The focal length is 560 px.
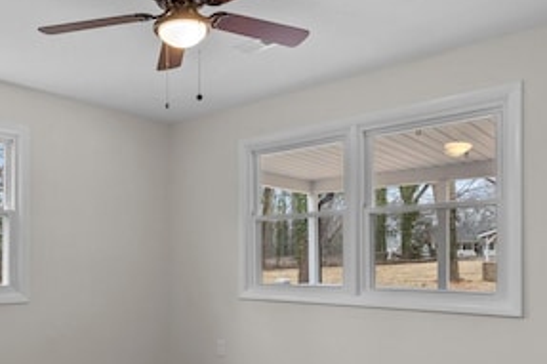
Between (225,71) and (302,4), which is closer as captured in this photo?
(302,4)

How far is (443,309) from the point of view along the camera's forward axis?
3.56 m

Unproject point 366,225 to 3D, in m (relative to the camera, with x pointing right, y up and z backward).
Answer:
(0.63, -0.33, -4.04)

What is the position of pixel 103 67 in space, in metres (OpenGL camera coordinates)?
(-1.14, 0.75, -3.76)

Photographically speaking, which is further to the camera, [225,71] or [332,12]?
[225,71]

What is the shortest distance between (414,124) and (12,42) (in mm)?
2556

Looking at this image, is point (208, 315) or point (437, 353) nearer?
point (437, 353)

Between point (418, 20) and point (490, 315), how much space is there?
67.2 inches

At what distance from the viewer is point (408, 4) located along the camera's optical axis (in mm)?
3100

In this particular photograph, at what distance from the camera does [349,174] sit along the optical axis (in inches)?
162

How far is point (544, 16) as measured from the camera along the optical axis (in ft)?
10.9

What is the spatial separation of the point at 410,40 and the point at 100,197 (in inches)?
102

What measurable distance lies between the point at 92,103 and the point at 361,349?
9.33 feet

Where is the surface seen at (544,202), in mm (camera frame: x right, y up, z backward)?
(1459, -143, -3324)

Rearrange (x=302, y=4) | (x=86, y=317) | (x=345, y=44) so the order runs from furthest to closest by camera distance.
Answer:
1. (x=86, y=317)
2. (x=345, y=44)
3. (x=302, y=4)

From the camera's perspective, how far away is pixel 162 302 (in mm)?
4993

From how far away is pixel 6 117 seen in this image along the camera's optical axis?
3.96 m

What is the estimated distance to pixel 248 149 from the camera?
4680mm

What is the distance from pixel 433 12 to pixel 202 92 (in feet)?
5.89

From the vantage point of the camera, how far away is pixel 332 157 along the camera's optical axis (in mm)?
4327

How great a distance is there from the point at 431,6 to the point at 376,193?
52.9 inches

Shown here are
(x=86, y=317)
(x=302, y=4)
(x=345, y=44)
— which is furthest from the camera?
(x=86, y=317)

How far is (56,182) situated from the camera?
13.9ft
